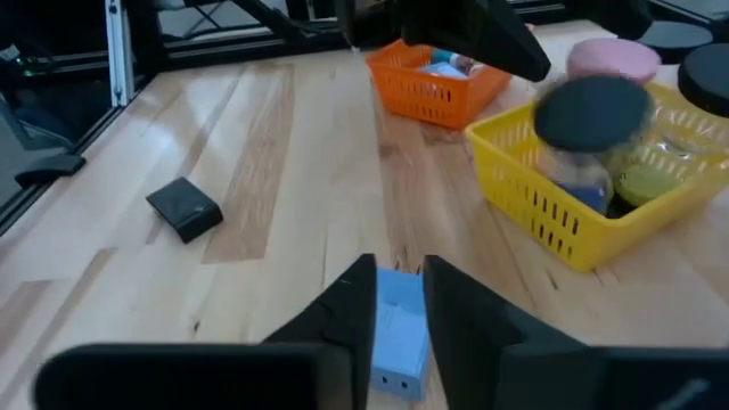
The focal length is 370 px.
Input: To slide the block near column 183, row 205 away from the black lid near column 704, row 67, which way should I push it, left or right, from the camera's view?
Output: left
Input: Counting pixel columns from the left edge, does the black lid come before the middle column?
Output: no
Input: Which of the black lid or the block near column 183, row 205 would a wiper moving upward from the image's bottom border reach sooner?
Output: the block
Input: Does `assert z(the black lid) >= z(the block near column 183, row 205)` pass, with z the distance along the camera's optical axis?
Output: no
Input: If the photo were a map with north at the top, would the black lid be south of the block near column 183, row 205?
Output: no
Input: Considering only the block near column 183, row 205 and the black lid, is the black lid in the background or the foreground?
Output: the foreground
